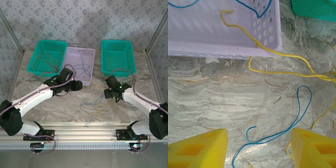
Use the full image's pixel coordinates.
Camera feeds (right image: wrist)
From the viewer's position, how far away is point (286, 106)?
0.285m

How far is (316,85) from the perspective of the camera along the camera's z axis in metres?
0.327

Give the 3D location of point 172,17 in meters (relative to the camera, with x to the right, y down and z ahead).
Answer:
(-0.119, -0.100, 0.208)

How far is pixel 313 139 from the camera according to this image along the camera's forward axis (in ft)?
0.234

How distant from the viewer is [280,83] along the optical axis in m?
0.282

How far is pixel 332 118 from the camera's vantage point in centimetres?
34.2

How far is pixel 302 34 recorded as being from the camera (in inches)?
12.65

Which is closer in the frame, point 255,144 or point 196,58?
point 196,58

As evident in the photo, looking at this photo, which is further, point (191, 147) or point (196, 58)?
point (196, 58)

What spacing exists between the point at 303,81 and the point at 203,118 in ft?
0.726

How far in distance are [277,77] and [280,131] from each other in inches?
4.30

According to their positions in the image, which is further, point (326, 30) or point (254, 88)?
point (326, 30)

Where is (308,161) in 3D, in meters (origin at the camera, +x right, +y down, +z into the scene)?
(0.026, 0.036, 0.062)

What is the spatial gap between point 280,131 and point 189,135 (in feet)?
0.547

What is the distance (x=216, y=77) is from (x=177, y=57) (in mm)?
64

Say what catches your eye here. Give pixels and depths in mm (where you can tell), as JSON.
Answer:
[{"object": "lilac basket", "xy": [196, 49], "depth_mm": 143}, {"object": "blue wire", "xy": [298, 115]}, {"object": "yellow wire", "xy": [291, 55]}]

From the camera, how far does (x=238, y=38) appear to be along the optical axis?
0.252 metres

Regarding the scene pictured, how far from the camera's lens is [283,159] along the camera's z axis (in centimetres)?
27.2
